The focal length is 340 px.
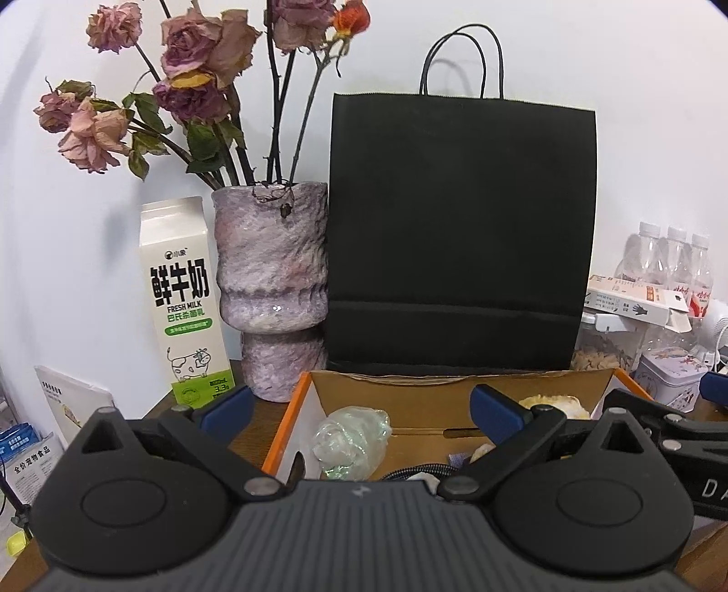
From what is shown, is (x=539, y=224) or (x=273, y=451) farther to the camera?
(x=539, y=224)

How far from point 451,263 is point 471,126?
0.420 feet

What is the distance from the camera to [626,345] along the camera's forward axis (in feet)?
1.00

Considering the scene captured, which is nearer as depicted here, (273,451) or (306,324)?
(273,451)

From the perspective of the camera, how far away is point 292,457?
0.736ft

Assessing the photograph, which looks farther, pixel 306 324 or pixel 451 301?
pixel 306 324

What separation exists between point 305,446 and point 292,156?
333 mm

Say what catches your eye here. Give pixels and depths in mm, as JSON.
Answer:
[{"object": "cardboard box", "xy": [410, 387], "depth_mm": 307}]

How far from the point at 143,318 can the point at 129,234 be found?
0.15 metres

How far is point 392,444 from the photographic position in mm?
308

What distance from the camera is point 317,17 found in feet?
0.61

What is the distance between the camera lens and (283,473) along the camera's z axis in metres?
0.20

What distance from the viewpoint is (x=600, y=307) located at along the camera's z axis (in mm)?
294

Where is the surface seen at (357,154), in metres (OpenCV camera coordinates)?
(-0.004, -0.134, 0.285)

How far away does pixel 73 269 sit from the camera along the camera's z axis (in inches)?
20.25

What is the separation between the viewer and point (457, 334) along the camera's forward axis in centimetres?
31.7

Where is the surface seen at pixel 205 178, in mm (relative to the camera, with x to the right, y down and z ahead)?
(-161, -129, 306)

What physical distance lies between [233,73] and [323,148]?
190 mm
